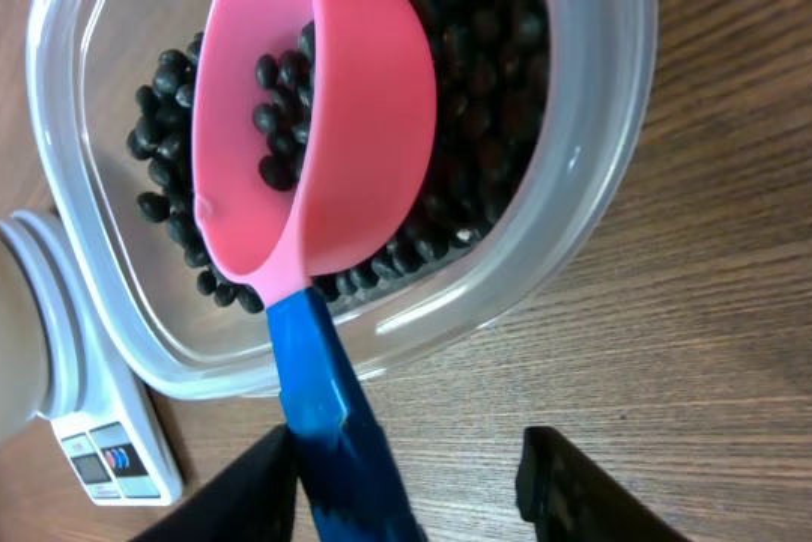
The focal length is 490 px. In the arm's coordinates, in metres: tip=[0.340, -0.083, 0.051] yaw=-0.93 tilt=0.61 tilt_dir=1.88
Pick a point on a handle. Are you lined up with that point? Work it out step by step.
Handle: at (348, 468)
Spot straight below the gripper: (416, 449)
Offset right in the image ≈ 0.002 m
Offset up in the image ≈ 0.009 m (as if seen from straight overhead; perspective puts the point's pixel below the landing spot)
Image right, in the arm's axes = (cos(yaw), sin(yaw)) = (cos(-0.93), sin(-0.93)) = (0.598, -0.802)
Image up, in the arm's axes = (-sin(yaw), cos(yaw)) = (0.802, 0.598)
Move = offset right × image right + offset up × image up = 0.002 × (0.598, -0.802) + 0.009 × (0.802, 0.598) = (0.008, 0.004) m
Target = tip + move = (0.340, -0.083) + (0.008, 0.004) = (0.348, -0.079) m
Distance to move = √(0.008² + 0.004²) = 0.009 m
Lined up (within 0.02 m)? 0.009 < 0.02, so yes
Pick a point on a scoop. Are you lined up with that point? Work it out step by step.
Scoop: at (370, 136)
Spot straight below the gripper: (416, 449)
Offset right in the image ≈ -0.011 m
Offset up in the image ≈ 0.059 m
Image right, in the arm's axes = (cos(yaw), sin(yaw)) = (cos(-0.93), sin(-0.93)) = (0.598, -0.802)
Image up, in the arm's axes = (-sin(yaw), cos(yaw)) = (0.802, 0.598)
Move = offset right × image right + offset up × image up = -0.011 × (0.598, -0.802) + 0.059 × (0.802, 0.598) = (0.041, 0.044) m
Target = tip + move = (0.340, -0.083) + (0.041, 0.044) = (0.381, -0.039) m
Distance to move = √(0.041² + 0.044²) = 0.060 m
Lined up (within 0.02 m)? 0.060 ≥ 0.02, so no
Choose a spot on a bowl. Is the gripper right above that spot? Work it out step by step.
Bowl: at (420, 303)
Spot straight below the gripper: (416, 449)
Offset right in the image ≈ 0.004 m
Offset up in the image ≈ 0.032 m
Image right, in the arm's axes = (cos(yaw), sin(yaw)) = (cos(-0.93), sin(-0.93)) = (0.598, -0.802)
Image up, in the arm's axes = (-sin(yaw), cos(yaw)) = (0.802, 0.598)
Move = offset right × image right + offset up × image up = 0.004 × (0.598, -0.802) + 0.032 × (0.802, 0.598) = (0.028, 0.016) m
Target = tip + move = (0.340, -0.083) + (0.028, 0.016) = (0.368, -0.067) m
Distance to move = √(0.028² + 0.016²) = 0.032 m
Lined up (within 0.02 m)? 0.032 ≥ 0.02, so no
